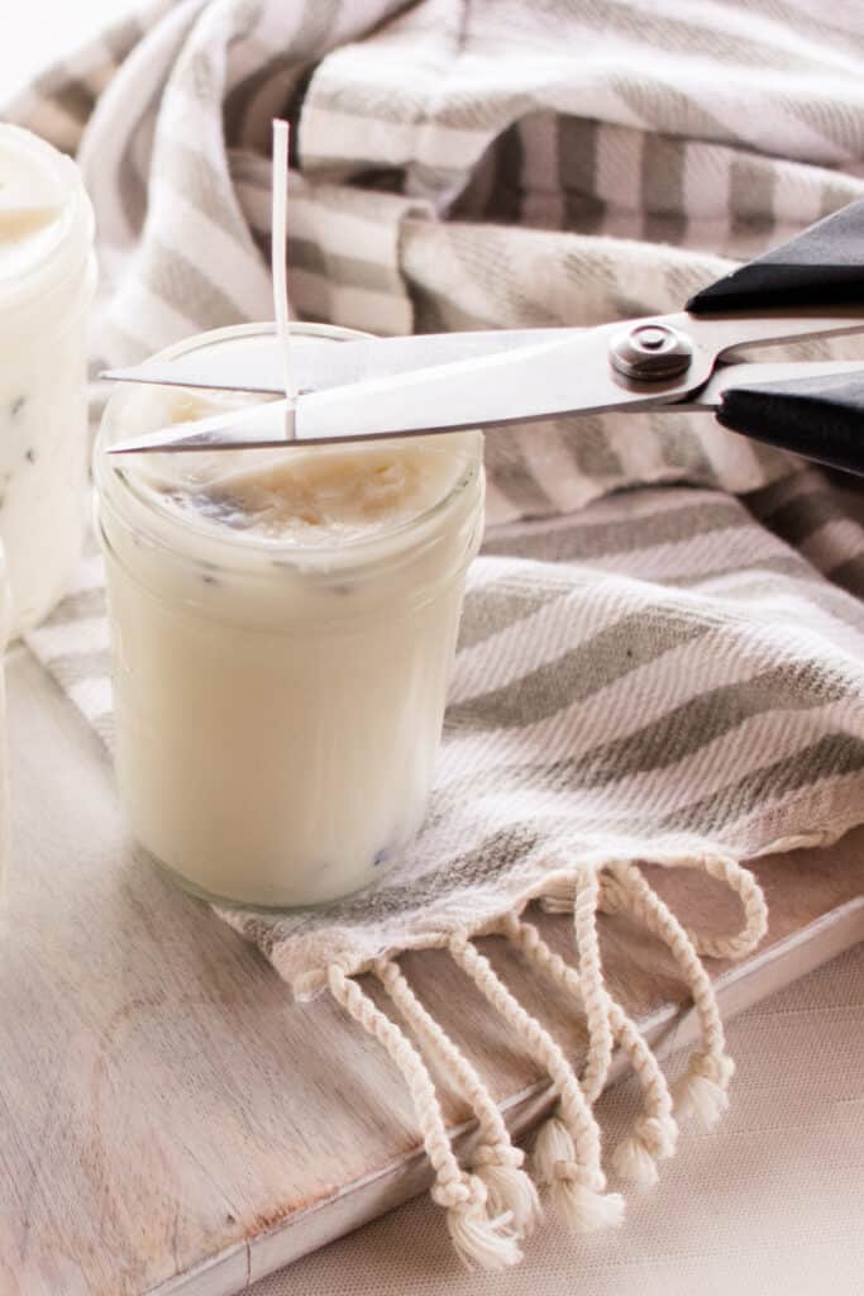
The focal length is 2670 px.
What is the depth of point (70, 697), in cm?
56.8
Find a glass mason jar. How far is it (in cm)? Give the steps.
Position in the image: (276, 666)
Edges: (271, 329), (281, 905)
Size in the image = √((281 − 271)² + (905 − 329)²) = 576 px
Physical size ≈ 10.6 cm
Distance from the camera = focal length × physical size ÷ size in the image = 2670 × 10.6 ÷ 576 = 49.1 cm
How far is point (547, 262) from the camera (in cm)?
62.7
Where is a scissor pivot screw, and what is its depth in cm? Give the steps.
Position in the image: (650, 353)
Edges: (609, 353), (692, 353)
Size in the image = 692 − 609 = 83 px
Physical size ≈ 1.5 cm
Distance from the camera = focal length × physical size ÷ size in the image = 2670 × 1.5 ÷ 83 = 48.3 cm
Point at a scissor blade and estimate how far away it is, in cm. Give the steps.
Position in the image: (448, 398)
Edges: (111, 449), (712, 357)
Size in the image = √((712 − 111)² + (449 − 357)²) = 608 px
Physical size ≈ 10.9 cm
Distance from the camera = focal length × physical size ÷ size in the image = 2670 × 10.9 ÷ 608 = 47.9 cm
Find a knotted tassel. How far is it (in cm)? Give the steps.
Position in the image: (439, 1151)
Edges: (335, 965), (501, 1267)
Size in the image = √((501 − 335)² + (1267 − 965)²) = 345 px
Physical size ≈ 6.2 cm
Distance from the camera = focal length × physical size ÷ size in the image = 2670 × 6.2 ÷ 345 = 48.0 cm
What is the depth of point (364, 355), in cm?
49.7
